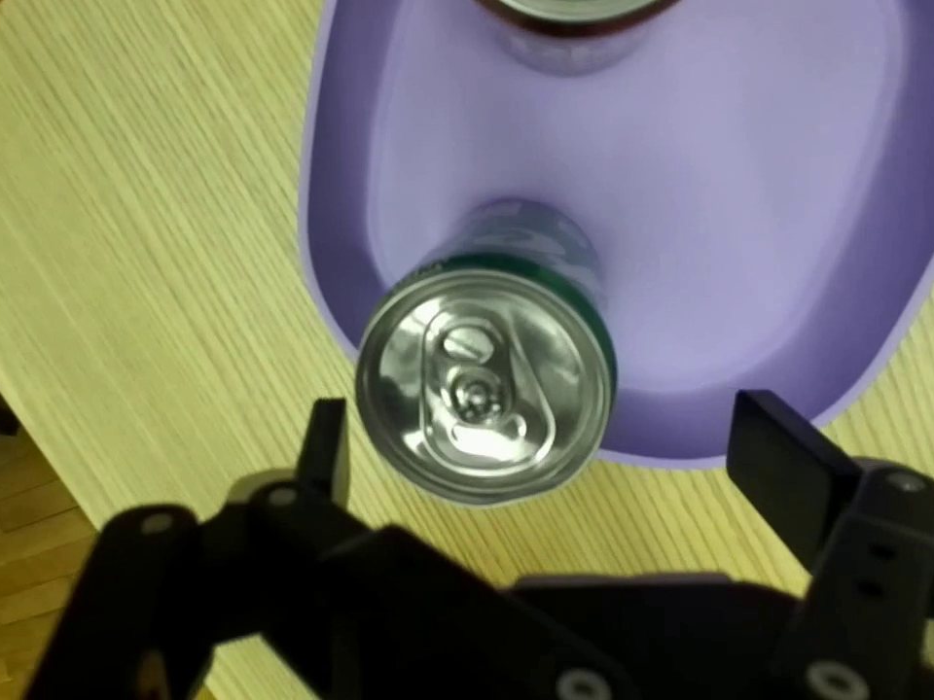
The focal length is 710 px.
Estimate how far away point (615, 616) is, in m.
0.089
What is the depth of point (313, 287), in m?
0.241
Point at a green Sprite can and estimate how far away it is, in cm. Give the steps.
Location: (488, 361)
Edge pixels: (356, 373), (609, 336)
Size in pixels = √((609 - 356)² + (373 - 336)²) = 256 px
Physical size ≈ 5.5 cm
Distance from the camera = focal length · physical size / size in pixels = 710 · 5.5 / 256 = 15.3 cm
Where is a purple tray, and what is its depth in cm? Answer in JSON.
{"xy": [761, 161], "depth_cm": 22.5}
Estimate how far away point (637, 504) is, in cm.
26.8
